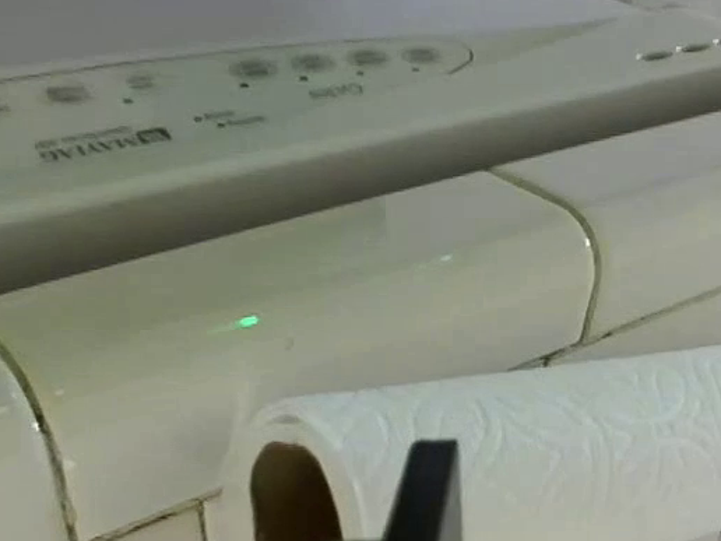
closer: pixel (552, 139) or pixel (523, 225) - pixel (523, 225)
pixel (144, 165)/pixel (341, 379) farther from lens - pixel (144, 165)
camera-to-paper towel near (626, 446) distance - 25.8 centimeters
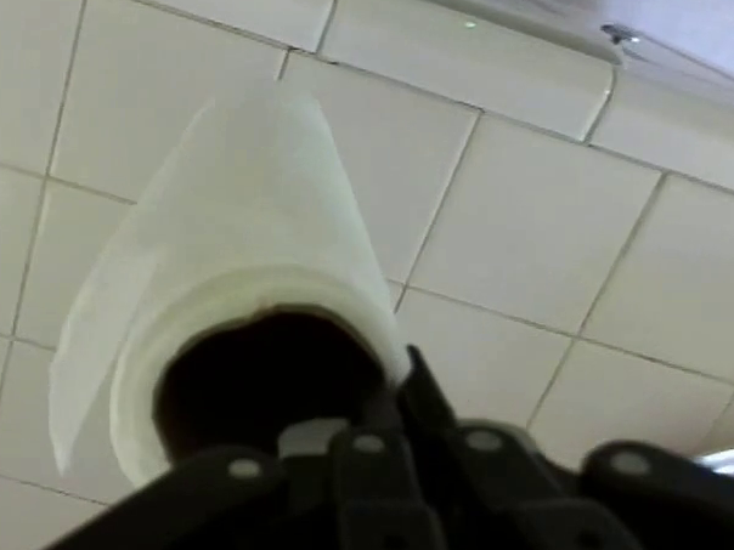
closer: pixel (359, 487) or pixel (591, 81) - pixel (359, 487)
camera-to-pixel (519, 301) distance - 56.0 centimeters
